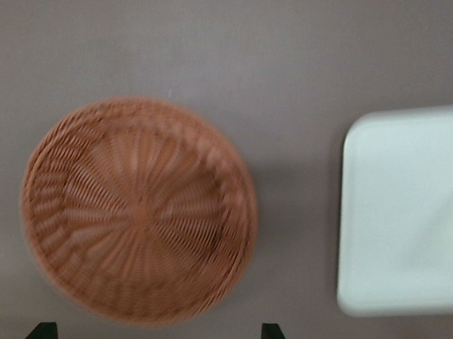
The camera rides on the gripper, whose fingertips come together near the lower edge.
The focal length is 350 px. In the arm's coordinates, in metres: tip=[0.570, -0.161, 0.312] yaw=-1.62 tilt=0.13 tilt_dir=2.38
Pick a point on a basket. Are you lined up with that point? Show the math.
Basket: pixel (139, 201)
Going straight down, the gripper lands at: (196, 198)
Gap right in the picture ≈ -0.076 m
Gap up in the picture ≈ -0.005 m
Picture right, in the arm's axes = (cos(yaw), sin(yaw)) = (cos(-1.62), sin(-1.62)) = (-0.049, -0.999)
Picture up, in the arm's axes = (-sin(yaw), cos(yaw)) = (0.999, -0.049)
Move = gap right * picture right + gap up * picture up = -0.076 * (-0.049, -0.999) + (-0.005) * (0.999, -0.049) = (-0.001, 0.076) m
Target = tip + move = (0.570, -0.161) + (-0.001, 0.076) = (0.569, -0.085) m
Length of the move = sqrt((-0.001)^2 + 0.076^2) = 0.076 m
Lined up (within 0.02 m)? 0.076 >= 0.02, so no
